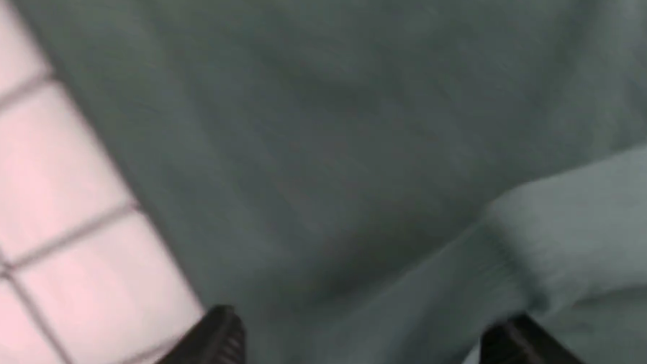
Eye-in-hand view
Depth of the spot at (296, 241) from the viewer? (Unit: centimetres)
18.1 centimetres

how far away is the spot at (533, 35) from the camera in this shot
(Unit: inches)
6.3 inches

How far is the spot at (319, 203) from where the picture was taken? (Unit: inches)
7.0 inches

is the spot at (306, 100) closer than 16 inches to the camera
yep

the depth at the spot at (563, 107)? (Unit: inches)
6.5 inches

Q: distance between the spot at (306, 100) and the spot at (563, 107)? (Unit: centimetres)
6.6 centimetres

